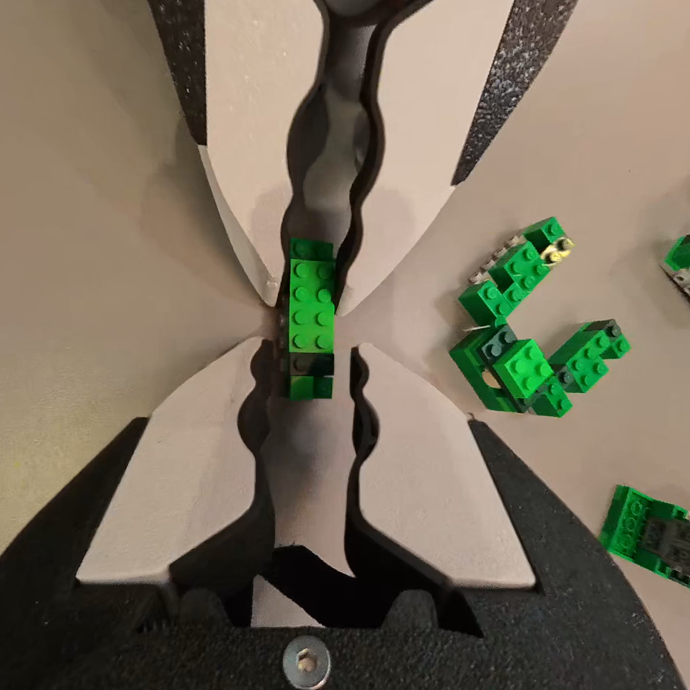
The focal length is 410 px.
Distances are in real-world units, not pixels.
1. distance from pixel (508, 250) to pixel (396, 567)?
5.9 inches
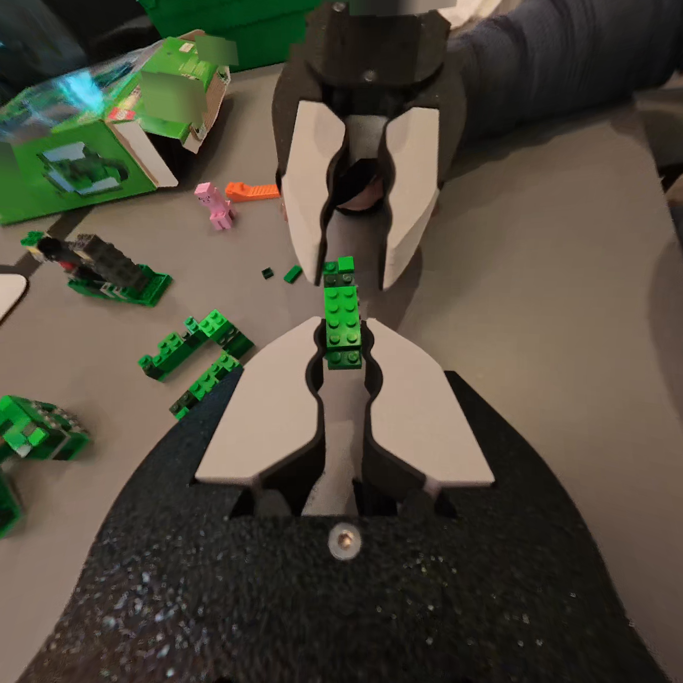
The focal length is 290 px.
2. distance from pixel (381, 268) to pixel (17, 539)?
10.7 inches
